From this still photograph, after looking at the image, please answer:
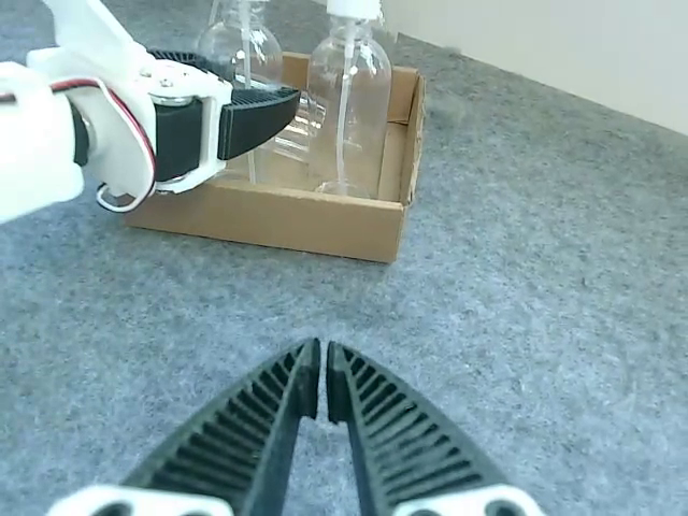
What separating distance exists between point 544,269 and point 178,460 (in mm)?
231

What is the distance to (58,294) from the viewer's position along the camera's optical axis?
0.234m

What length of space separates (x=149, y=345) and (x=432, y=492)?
0.174m

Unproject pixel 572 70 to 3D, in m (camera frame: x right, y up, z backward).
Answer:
(0.180, 0.157, -0.405)

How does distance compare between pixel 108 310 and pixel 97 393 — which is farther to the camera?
pixel 108 310

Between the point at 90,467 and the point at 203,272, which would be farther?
the point at 203,272

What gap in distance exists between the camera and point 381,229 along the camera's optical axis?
243 mm

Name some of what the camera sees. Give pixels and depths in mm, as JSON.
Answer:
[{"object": "box", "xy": [278, 220], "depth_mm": 245}]

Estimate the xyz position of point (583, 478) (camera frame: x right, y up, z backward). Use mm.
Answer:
(89, -86, -191)

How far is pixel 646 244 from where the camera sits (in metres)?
0.288

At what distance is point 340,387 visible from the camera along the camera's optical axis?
0.115m

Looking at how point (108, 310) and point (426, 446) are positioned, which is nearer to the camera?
point (426, 446)

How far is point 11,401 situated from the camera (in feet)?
0.639

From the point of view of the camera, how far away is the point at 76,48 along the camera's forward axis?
18.2 cm

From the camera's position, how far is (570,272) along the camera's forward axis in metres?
0.268

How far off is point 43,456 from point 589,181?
336 mm

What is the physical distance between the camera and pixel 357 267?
0.260 meters

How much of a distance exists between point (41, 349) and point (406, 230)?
0.190 m
